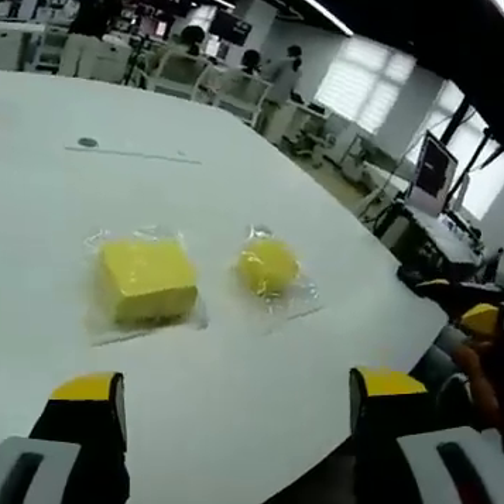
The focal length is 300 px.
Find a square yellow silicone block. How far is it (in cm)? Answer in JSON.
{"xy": [146, 277], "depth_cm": 26.8}
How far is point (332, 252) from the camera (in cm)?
58.9
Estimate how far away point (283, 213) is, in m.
0.626
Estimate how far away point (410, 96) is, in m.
4.002
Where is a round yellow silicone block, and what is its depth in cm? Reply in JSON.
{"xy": [268, 267], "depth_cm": 37.8}
